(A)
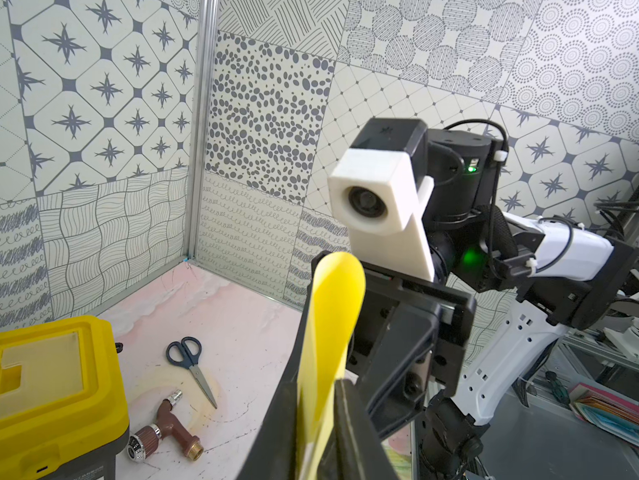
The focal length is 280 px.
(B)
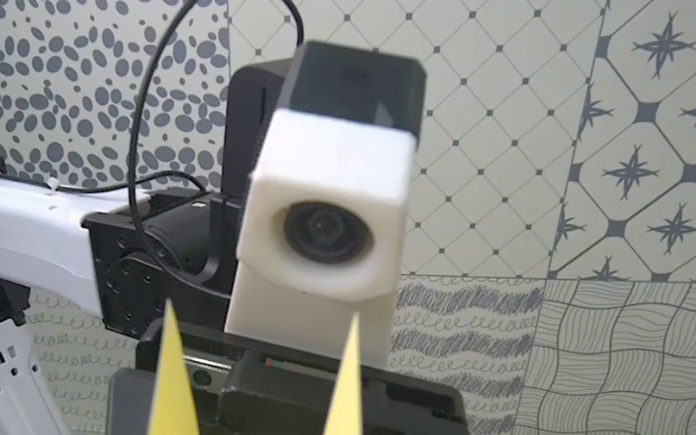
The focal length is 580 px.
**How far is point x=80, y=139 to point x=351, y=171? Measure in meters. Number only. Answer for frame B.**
0.607

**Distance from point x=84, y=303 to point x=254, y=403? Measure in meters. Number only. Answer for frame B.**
0.182

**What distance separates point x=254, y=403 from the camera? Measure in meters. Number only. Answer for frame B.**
0.153

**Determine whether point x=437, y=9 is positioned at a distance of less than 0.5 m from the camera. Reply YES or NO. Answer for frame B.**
NO

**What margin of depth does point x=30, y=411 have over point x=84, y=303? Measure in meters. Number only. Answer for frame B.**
0.115

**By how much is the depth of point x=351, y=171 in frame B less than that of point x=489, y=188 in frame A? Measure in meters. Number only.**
0.106

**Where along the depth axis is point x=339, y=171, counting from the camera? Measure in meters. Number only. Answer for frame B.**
0.119

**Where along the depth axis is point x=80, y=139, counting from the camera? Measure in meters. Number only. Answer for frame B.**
0.638

